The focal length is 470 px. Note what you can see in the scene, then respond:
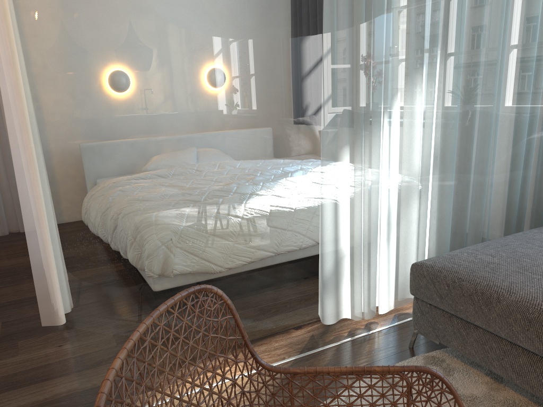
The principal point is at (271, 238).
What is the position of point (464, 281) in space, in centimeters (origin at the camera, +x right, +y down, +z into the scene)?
(71, 16, 172)

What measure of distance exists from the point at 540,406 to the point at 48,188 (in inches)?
70.3

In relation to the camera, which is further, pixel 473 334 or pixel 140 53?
pixel 473 334

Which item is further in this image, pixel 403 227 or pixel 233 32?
pixel 403 227

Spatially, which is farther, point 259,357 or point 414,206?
point 414,206

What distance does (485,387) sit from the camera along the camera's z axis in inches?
68.9

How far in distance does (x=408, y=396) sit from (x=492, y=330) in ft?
2.12

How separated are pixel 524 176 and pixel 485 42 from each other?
744 millimetres

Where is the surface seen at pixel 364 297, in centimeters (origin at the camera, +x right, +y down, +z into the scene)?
(42, 27, 213)

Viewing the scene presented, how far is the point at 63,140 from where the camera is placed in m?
1.40

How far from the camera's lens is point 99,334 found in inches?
62.9

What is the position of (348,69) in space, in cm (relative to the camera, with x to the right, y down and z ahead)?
(29, -65, 180)

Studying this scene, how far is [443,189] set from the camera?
7.19 feet

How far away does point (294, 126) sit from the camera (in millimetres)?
1751

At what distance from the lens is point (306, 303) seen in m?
1.98

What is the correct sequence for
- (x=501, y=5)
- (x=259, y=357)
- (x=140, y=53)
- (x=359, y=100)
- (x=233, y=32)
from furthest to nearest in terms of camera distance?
(x=501, y=5) > (x=359, y=100) > (x=233, y=32) > (x=140, y=53) > (x=259, y=357)

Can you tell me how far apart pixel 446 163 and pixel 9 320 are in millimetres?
2384

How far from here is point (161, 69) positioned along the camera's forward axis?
1.48 meters

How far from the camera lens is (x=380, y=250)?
2.10 meters

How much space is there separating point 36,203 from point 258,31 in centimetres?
129

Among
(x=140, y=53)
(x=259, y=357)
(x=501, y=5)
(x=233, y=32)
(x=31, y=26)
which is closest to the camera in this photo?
(x=259, y=357)

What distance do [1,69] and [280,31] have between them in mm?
1234

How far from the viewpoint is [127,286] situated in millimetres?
1604
